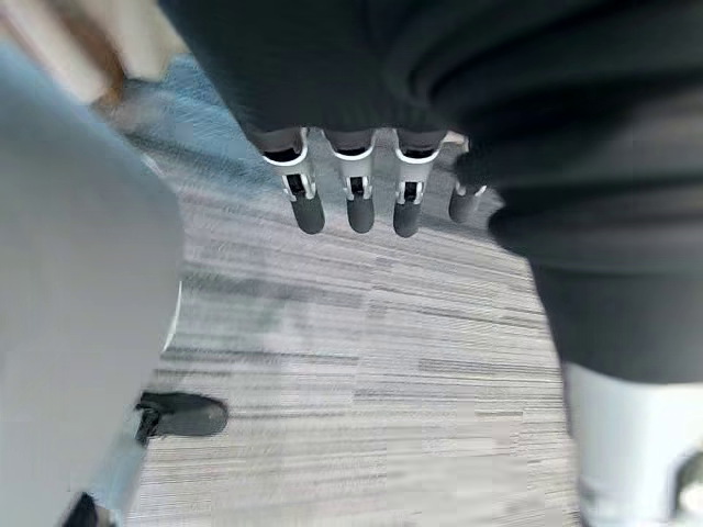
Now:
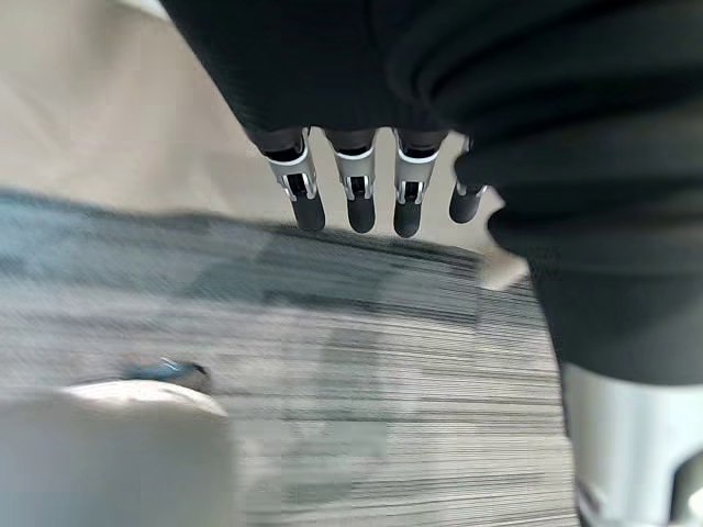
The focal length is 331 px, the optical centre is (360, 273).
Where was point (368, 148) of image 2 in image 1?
on the gripper
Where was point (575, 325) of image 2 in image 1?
on the gripper
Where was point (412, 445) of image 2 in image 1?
[488, 340]
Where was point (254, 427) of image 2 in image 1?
[381, 312]
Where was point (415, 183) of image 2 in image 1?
on the gripper
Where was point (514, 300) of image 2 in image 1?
hidden
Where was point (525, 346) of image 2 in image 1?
hidden
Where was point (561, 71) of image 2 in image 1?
on the gripper
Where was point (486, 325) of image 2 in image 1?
hidden
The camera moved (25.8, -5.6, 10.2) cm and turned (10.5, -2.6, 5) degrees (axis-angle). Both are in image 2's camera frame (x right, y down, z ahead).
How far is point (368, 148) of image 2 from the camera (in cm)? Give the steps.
Same point in image 1: it moves with the camera, so can't triangulate
Estimated depth ≈ 13.8 cm
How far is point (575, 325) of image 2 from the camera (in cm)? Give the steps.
Same point in image 1: it moves with the camera, so can't triangulate
Estimated depth ≈ 6.4 cm
